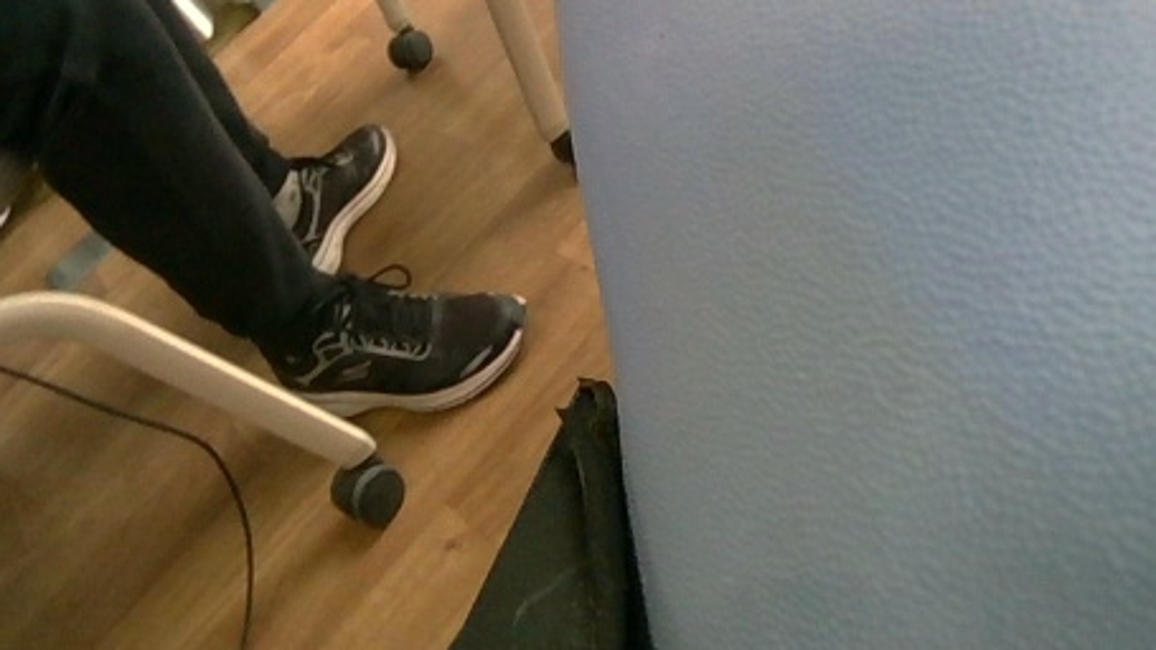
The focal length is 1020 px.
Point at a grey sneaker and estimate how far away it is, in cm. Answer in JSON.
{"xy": [384, 349], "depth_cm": 89.9}
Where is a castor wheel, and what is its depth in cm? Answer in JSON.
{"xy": [369, 488], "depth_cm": 85.2}
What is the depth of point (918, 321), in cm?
6.1
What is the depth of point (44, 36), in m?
0.68
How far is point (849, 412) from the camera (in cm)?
6.3
